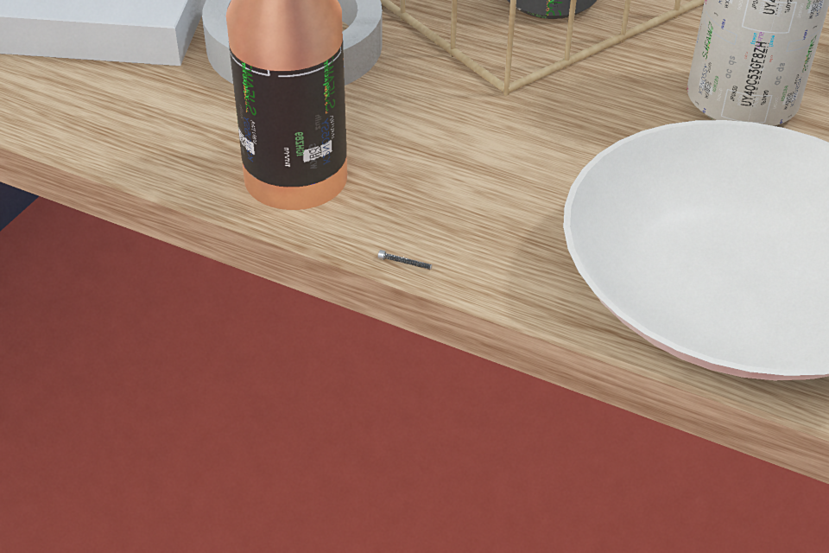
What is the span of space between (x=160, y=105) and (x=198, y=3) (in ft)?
0.294

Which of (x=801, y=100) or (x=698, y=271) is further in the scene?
(x=801, y=100)

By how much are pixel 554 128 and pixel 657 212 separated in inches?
3.64

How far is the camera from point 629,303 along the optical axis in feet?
1.798

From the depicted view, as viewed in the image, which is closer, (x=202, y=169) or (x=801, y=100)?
(x=202, y=169)

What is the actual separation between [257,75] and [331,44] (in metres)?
0.037

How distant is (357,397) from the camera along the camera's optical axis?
1.411 m

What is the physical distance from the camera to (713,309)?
555mm

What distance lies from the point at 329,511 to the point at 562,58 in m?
0.721

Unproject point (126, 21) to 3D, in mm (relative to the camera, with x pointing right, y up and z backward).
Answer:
(-164, 145, -683)

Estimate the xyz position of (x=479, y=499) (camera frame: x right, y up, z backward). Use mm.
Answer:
(71, -243, -1308)

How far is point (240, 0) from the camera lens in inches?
21.39

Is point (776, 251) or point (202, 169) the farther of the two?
point (202, 169)

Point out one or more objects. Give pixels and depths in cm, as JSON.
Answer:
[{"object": "bolt", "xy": [404, 260], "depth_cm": 57.8}]

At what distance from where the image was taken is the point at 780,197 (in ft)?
1.963

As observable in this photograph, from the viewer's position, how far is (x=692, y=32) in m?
0.731

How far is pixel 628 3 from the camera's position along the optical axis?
70.3 cm

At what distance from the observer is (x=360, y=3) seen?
2.312 ft
